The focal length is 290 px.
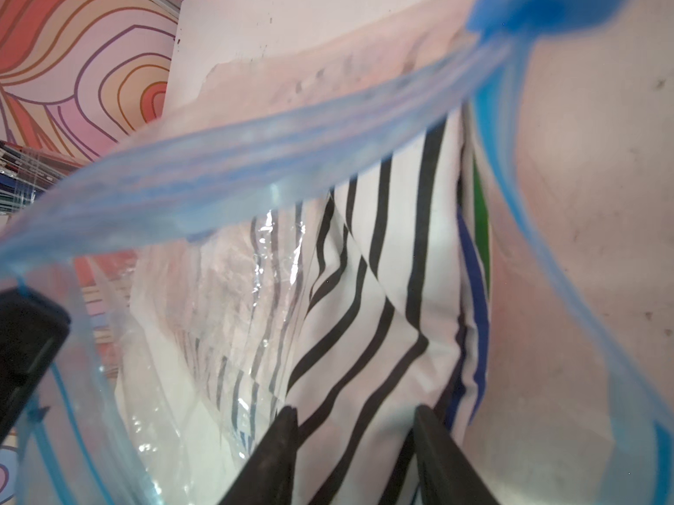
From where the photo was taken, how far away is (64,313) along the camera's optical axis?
9.8cm

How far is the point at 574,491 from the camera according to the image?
0.328ft

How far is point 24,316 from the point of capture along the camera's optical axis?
0.297 feet

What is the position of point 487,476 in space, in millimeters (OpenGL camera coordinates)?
(65, -89, -120)

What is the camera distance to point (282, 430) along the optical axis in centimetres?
8.1

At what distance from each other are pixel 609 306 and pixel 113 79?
71.6cm

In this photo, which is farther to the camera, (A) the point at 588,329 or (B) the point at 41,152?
(B) the point at 41,152

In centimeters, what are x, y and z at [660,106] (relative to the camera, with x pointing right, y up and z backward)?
(11.5, 4.9, -9.7)

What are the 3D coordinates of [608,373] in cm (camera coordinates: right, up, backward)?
(9.8, -4.0, -9.8)

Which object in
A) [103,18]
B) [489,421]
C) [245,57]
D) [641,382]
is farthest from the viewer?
[103,18]

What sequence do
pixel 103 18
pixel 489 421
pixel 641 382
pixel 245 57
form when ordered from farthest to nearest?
1. pixel 103 18
2. pixel 245 57
3. pixel 489 421
4. pixel 641 382

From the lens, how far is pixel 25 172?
13.98 inches

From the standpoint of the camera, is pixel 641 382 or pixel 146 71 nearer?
pixel 641 382

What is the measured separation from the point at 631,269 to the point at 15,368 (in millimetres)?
200

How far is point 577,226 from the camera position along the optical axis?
11.0 cm

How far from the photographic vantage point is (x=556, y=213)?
11.5cm

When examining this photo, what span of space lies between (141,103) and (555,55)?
656 millimetres

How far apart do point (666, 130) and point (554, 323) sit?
0.243ft

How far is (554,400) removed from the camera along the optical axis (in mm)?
108

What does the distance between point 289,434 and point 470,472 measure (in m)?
0.05

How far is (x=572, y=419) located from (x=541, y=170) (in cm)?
9.3

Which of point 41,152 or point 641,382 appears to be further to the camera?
point 41,152

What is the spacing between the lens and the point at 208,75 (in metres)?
0.41
